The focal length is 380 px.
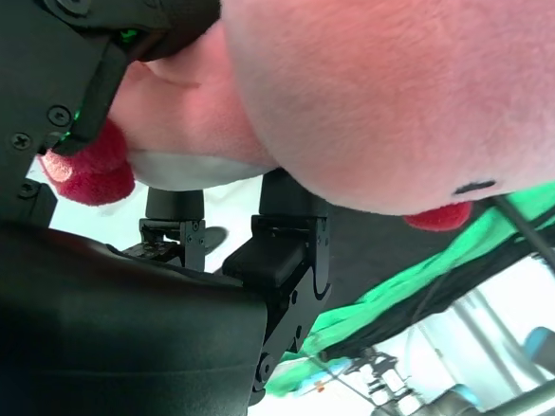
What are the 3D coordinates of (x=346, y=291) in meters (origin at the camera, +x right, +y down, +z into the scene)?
(0.169, 0.203, 0.914)

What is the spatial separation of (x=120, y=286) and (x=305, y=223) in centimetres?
7.5

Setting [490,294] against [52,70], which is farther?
[490,294]

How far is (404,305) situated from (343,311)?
168mm

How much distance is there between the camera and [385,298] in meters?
0.911

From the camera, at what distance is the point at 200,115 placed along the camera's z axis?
87 mm

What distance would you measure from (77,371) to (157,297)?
0.016 meters

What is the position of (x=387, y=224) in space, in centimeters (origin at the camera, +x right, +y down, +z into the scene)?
(25.1, 3.7, 85.5)

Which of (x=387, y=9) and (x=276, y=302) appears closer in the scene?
(x=387, y=9)

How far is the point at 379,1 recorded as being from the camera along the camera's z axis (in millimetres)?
62

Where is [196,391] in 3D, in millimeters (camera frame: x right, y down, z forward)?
(-16, 35, 72)

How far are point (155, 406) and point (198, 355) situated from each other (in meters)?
0.011

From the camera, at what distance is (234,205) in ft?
1.422

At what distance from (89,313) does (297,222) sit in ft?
0.264

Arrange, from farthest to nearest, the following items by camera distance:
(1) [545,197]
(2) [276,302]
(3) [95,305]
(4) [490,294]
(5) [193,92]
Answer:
(4) [490,294] > (1) [545,197] > (2) [276,302] > (5) [193,92] > (3) [95,305]

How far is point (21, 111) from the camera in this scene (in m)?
0.060

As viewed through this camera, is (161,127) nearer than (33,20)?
No

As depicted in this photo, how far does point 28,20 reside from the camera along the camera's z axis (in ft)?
0.196

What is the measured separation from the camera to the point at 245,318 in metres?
0.080

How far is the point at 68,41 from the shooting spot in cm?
6.4

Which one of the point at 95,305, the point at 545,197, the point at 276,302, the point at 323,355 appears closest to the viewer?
the point at 95,305

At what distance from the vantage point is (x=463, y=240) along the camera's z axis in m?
0.788

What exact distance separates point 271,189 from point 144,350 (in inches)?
3.05
